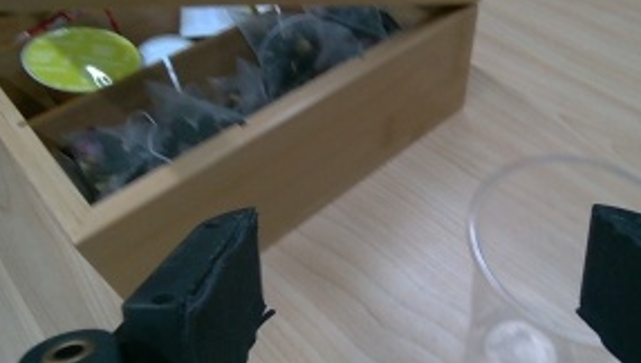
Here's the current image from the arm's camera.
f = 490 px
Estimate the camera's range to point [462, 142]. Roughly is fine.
30cm
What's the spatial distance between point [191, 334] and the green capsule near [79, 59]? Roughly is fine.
24cm
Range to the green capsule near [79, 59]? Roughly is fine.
27cm
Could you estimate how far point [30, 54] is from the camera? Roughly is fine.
27cm
